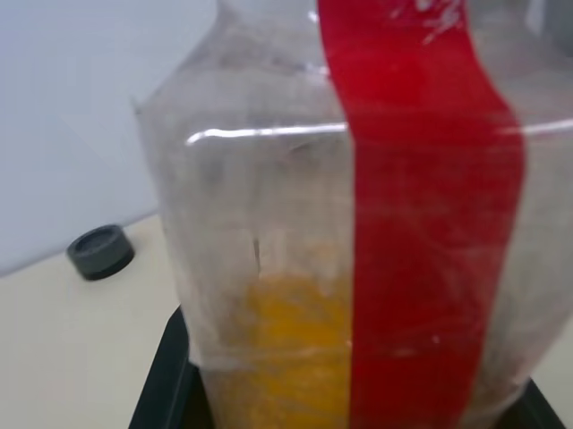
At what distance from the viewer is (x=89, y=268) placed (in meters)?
0.385

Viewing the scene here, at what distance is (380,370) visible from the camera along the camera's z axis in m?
0.077

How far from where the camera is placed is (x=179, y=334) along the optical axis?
6.8 cm

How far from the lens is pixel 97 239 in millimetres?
416

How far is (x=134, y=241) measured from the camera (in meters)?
0.448

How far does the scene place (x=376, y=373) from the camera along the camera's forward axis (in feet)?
0.250

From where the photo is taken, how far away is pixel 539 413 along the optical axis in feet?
0.205

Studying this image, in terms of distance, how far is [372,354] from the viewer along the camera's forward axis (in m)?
0.082
